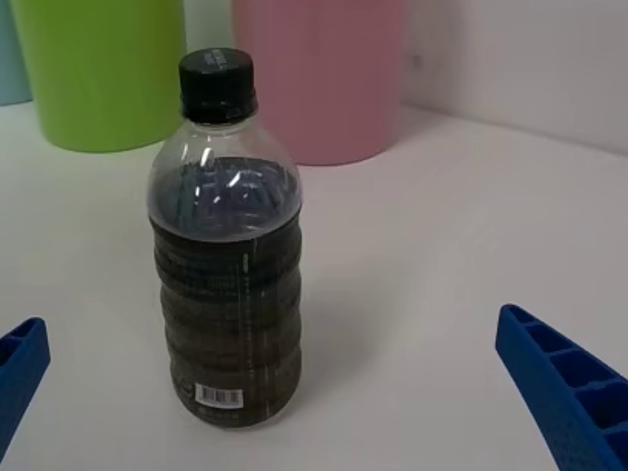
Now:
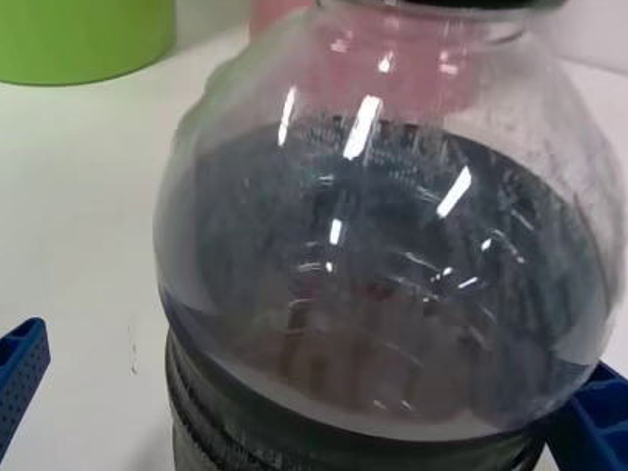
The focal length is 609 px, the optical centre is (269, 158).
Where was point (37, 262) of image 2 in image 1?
[96, 251]
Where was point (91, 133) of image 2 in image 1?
[129, 180]
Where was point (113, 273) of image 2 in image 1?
[139, 257]
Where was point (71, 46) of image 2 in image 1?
[117, 125]
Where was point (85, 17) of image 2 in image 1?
[126, 107]
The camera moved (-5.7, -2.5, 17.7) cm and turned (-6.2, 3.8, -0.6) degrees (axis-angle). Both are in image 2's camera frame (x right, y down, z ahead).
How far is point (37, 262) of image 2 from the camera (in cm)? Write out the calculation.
Match in image 1: (96, 251)
Lens distortion: small
Without the rotation = (96, 251) rotated by (6.2, -3.8, 0.6) degrees = (53, 184)
Disparity in y = 184 - 262 = -78 px
Pixels from centre = 184 - 158 = 26 px
Depth = (focal length · move down - pixels from centre · move ahead) / disparity = (609 · (-2.5) - 26 · 17.7) / (-78) = (-1522.5 - 460.2) / (-78) = -1982.7 / (-78) = 25.4 cm
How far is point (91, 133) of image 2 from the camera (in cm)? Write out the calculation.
Match in image 1: (129, 180)
Lens distortion: small
Without the rotation = (129, 180) rotated by (6.2, -3.8, 0.6) degrees = (85, 112)
Disparity in y = 112 - 133 = -21 px
Pixels from centre = 112 - 158 = -46 px
Depth = (focal length · move down - pixels from centre · move ahead) / disparity = (609 · (-2.5) - (-46) · 17.7) / (-21) = (-1522.5 - (-814.2)) / (-21) = -708.3 / (-21) = 33.7 cm
